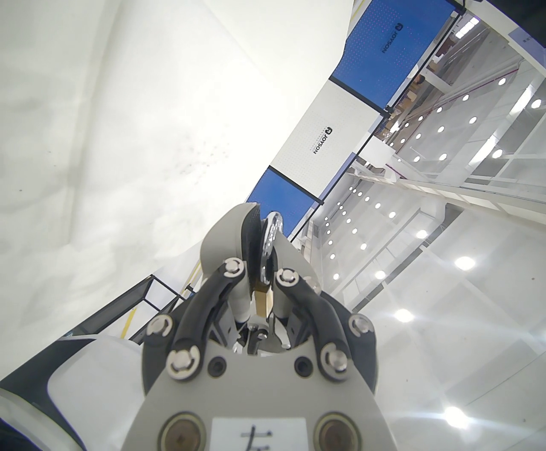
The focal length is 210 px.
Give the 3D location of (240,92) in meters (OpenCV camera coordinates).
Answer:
(-0.028, -0.151, 0.225)

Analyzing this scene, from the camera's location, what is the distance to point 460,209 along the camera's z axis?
22.596 feet

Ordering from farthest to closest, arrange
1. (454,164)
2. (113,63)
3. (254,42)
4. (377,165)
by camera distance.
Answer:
(377,165), (454,164), (254,42), (113,63)

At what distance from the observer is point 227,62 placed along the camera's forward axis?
17.5 cm

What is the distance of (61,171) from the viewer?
0.116 metres

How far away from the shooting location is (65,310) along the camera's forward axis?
0.701 ft

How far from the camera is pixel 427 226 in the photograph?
24.752 feet

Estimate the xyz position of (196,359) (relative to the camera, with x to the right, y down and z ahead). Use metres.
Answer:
(-0.026, 0.051, 0.076)

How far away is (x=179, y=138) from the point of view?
0.620 ft

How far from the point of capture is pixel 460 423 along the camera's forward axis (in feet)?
13.710

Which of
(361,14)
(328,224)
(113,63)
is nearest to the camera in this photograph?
(113,63)

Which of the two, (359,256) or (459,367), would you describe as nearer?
(459,367)

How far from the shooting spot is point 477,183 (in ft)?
21.197

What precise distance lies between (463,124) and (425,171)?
226.2 centimetres

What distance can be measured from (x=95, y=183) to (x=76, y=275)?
0.375ft

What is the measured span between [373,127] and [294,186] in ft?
4.392

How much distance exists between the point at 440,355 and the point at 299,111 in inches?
307.89

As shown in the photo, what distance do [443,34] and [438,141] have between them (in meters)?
7.942

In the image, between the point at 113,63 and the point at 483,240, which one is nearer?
the point at 113,63

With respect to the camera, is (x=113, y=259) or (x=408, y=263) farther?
(x=408, y=263)

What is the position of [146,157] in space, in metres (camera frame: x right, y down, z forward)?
(-0.100, -0.059, 0.170)

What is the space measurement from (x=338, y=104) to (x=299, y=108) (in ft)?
9.094

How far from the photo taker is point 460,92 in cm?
806.7
